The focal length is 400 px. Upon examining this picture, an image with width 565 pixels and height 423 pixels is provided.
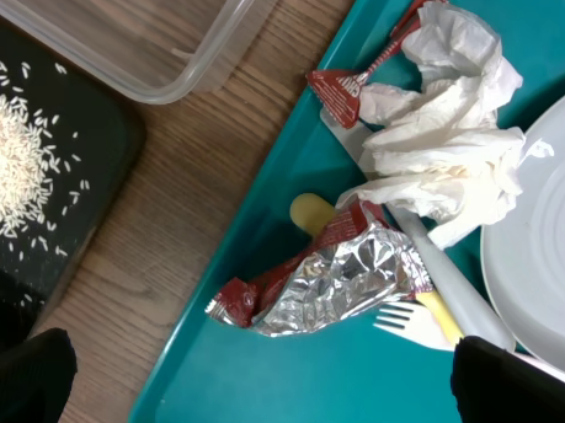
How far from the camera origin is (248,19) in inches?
8.34

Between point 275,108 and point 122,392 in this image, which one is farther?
point 122,392

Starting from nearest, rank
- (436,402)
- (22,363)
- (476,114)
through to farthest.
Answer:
(22,363) < (476,114) < (436,402)

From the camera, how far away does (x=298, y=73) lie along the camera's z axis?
234 mm

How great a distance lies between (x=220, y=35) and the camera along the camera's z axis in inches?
5.53

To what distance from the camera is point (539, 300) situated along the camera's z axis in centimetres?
24.7

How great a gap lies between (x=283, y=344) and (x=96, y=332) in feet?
0.44

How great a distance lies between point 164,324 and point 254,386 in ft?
0.25

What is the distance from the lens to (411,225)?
233mm

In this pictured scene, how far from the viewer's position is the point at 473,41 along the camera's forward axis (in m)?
0.18

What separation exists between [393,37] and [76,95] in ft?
0.62

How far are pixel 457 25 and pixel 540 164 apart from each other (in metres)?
0.10

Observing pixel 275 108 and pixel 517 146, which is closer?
pixel 517 146

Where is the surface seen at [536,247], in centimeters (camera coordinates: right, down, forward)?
(14.9, 2.1, 24.0)

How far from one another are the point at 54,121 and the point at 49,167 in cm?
3.1

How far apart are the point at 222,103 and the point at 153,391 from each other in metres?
0.20

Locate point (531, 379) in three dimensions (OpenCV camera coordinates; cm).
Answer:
(4.5, 3.0, 7.3)

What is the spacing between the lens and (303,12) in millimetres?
227

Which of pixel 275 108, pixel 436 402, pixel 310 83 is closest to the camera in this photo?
pixel 310 83

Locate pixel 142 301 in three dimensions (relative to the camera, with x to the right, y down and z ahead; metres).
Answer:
(-0.098, 0.063, 0.274)

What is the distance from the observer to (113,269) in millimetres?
270

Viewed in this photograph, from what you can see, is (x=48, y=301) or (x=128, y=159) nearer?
(x=128, y=159)

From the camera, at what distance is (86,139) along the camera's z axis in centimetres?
24.9
